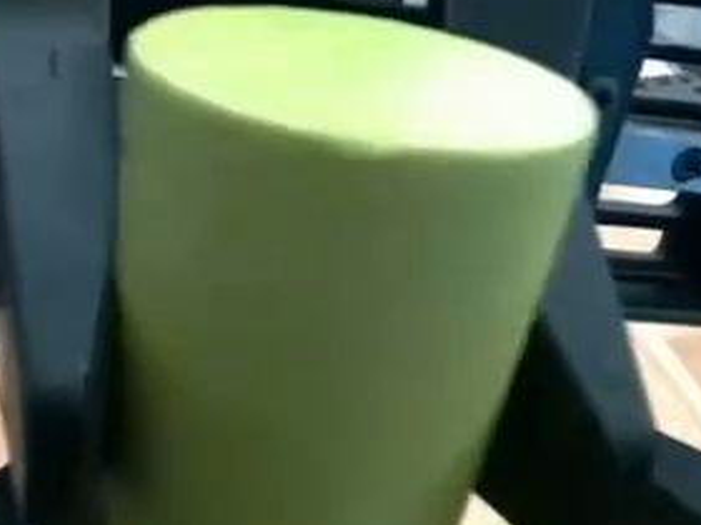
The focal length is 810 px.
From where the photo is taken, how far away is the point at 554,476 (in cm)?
8.4

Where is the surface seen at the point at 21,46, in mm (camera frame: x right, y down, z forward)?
(-35, -23, 82)

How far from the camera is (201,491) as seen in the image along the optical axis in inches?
2.45

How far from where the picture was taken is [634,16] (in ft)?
0.38

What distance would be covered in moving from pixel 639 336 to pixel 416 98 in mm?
477

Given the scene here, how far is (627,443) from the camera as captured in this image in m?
0.08

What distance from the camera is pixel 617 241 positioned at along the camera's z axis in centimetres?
15.8

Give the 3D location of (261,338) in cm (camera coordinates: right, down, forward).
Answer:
(-0.6, 0.5, 5.6)

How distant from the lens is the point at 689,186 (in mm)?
142

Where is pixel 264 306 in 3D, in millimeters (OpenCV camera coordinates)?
(-6, 3, 55)

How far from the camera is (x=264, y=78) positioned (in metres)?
0.06

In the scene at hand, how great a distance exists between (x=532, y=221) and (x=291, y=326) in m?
0.02

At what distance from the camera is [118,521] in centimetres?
7.0

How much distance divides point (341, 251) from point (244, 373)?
0.01 m

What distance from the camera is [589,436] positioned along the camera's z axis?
78mm

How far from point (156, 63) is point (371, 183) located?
18 mm
